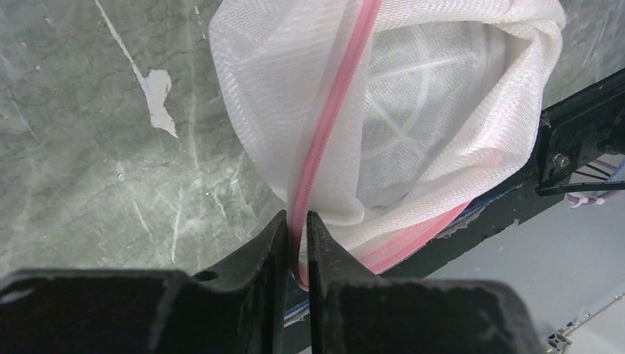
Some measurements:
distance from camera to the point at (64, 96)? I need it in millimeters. 137mm.
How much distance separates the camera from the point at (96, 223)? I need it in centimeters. 16.7cm.
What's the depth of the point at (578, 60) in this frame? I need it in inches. 10.1in.
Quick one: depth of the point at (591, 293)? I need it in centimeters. 55.7cm.
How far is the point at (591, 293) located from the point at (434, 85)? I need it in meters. 0.610m.
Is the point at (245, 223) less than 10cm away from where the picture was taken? No.
